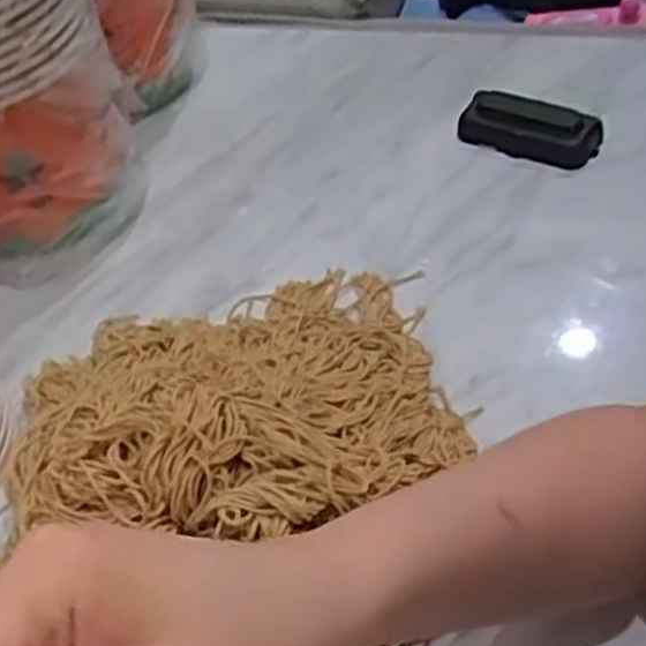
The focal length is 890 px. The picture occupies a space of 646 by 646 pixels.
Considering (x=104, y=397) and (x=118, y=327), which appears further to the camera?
(x=118, y=327)

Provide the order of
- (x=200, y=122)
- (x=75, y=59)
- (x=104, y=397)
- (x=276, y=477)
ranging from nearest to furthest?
(x=276, y=477)
(x=104, y=397)
(x=75, y=59)
(x=200, y=122)

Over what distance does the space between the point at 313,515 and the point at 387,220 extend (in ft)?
1.009

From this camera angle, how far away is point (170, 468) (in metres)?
0.413

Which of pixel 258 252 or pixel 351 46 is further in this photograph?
pixel 351 46

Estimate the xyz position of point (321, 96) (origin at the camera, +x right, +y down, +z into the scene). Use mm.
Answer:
(-1, -188, 756)

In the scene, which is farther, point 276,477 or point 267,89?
point 267,89

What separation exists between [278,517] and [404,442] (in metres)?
0.114

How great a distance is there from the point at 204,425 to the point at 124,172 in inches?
11.73

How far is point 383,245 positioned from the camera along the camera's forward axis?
0.644m

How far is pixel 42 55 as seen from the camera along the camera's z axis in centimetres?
56.8

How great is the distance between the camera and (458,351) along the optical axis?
0.561 m

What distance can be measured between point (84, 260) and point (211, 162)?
0.137 metres

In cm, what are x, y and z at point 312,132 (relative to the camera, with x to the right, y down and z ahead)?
(-0.9, -15.3, 72.8)

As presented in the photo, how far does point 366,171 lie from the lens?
69.4 centimetres

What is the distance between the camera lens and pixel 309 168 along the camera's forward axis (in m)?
0.706

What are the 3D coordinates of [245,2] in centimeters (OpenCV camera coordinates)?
(-8.5, -35.2, 101.0)

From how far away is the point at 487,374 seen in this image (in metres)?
0.547

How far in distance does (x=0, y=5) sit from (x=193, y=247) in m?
0.203

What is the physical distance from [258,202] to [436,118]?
0.525ft

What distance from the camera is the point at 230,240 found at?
0.658m

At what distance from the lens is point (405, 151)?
0.703 metres

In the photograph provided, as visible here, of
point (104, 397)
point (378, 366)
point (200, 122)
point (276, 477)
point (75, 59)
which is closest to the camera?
point (276, 477)
